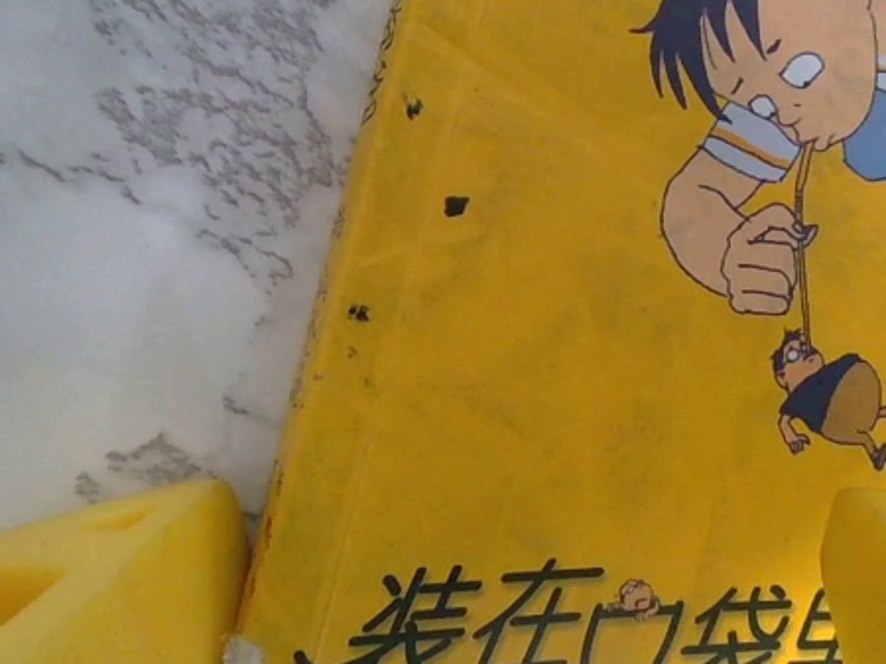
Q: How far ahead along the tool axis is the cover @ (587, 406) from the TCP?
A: ~0.006 m
